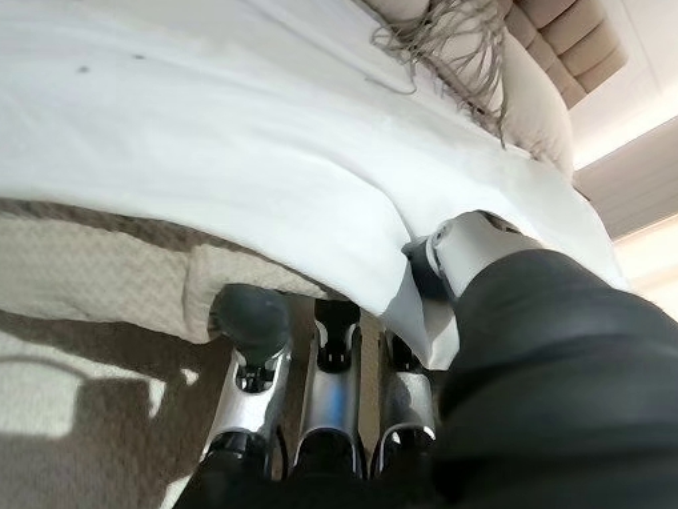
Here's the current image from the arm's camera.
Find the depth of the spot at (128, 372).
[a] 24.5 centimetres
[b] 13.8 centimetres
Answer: a
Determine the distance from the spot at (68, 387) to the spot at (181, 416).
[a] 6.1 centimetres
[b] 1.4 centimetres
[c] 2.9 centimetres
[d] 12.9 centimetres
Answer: a
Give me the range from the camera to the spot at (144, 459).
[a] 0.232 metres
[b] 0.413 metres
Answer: a
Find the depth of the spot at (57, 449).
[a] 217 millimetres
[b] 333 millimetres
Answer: a
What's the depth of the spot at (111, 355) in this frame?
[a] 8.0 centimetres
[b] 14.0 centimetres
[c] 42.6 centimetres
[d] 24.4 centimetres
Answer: d
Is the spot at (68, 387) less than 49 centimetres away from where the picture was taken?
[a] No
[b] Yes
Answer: b
